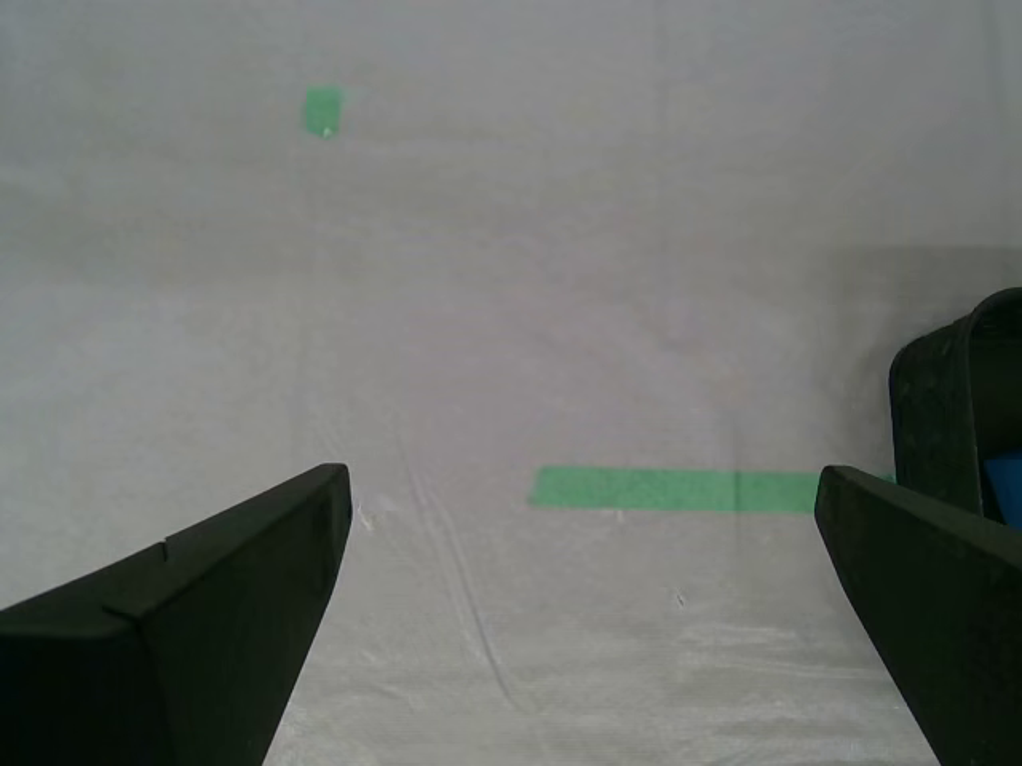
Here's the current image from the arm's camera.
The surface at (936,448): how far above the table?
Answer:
approx. 3.2 cm
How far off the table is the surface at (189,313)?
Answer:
approx. 0.0 cm
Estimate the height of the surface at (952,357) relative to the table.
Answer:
approx. 4.8 cm
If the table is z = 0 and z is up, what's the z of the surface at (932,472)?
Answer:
approx. 2.7 cm
